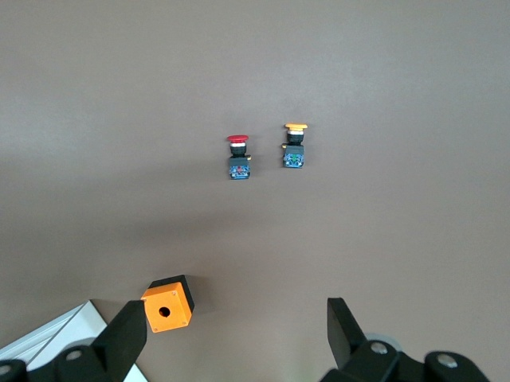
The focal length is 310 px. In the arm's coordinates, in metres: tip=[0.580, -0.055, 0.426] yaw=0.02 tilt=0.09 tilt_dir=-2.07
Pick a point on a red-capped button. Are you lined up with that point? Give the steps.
Red-capped button: at (234, 138)
Going straight down, the gripper lands at: (259, 179)
Error right in the picture ≈ -0.041 m
Error up in the picture ≈ 0.078 m
Picture right, in the arm's axes = (cos(yaw), sin(yaw)) = (cos(0.02), sin(0.02)) = (1.000, 0.020)
Picture up, in the arm's axes = (-sin(yaw), cos(yaw)) = (-0.020, 1.000)
Move = error right × picture right + error up × picture up = -0.041 × (1.000, 0.020) + 0.078 × (-0.020, 1.000) = (-0.043, 0.077) m
New position = tip + move = (0.580, -0.055) + (-0.043, 0.077) = (0.537, 0.022) m
Distance to move = √((-0.043)² + 0.077²) = 0.088 m
Lined up (within 0.02 m)? 0.088 ≥ 0.02, so no
